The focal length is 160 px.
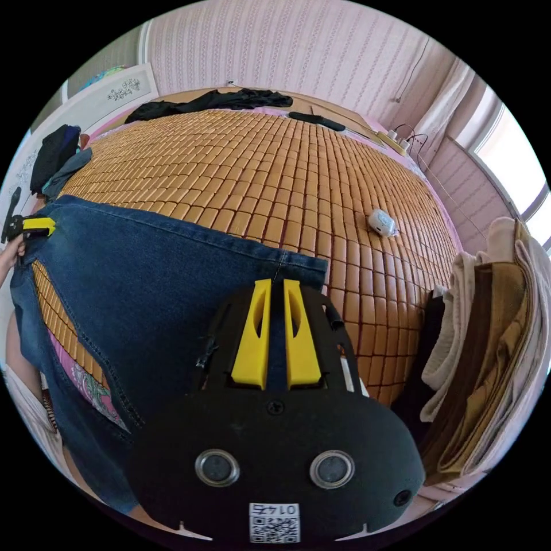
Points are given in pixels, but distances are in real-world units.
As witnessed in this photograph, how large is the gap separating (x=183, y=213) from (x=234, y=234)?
8.5cm

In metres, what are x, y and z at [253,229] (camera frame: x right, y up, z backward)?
(-0.029, 0.064, -0.195)

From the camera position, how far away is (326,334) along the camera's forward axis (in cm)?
7.5

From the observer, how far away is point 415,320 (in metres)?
0.19

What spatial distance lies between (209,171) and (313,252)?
22.6 centimetres

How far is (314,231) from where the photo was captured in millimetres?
208

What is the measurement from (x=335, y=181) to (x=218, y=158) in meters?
0.23

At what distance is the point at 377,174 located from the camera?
321mm

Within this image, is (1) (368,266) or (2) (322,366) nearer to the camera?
(2) (322,366)

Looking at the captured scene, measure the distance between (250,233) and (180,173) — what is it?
0.20 meters

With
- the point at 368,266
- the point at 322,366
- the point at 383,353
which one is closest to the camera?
the point at 322,366

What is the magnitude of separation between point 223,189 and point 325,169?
0.692ft

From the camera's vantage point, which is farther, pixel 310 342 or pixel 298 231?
pixel 298 231

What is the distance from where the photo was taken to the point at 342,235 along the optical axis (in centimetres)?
21.4

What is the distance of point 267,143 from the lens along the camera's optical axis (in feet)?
0.95

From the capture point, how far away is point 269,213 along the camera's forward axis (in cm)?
21.0

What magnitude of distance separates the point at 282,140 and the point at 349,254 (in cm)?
33.2

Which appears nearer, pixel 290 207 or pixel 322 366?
pixel 322 366

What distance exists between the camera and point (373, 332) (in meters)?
0.17

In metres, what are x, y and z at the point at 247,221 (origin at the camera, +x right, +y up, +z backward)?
(-0.038, 0.076, -0.199)

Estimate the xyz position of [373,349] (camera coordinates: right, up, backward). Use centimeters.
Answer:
(11.8, -8.3, -16.4)

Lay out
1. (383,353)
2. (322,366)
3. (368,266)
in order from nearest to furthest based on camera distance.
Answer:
(322,366) < (383,353) < (368,266)

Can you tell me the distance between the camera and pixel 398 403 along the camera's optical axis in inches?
5.38
